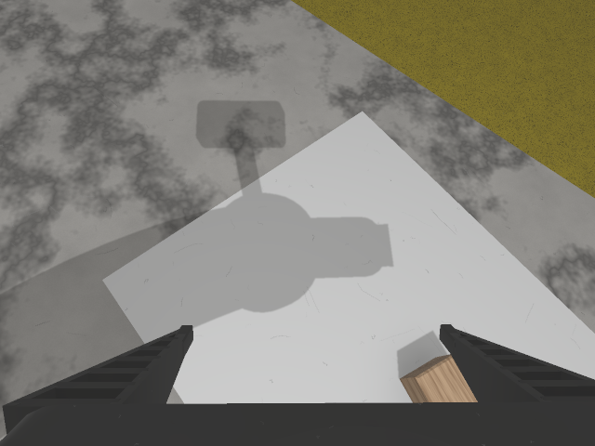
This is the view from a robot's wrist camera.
distance from the block at x=438, y=383 to the surface at x=519, y=146 is roughly 1634 millimeters
The block at x=438, y=383 appears at a camera distance of 257 millimeters.
Going straight from the surface at x=207, y=91 to the surface at x=249, y=265 covers 185 millimeters.
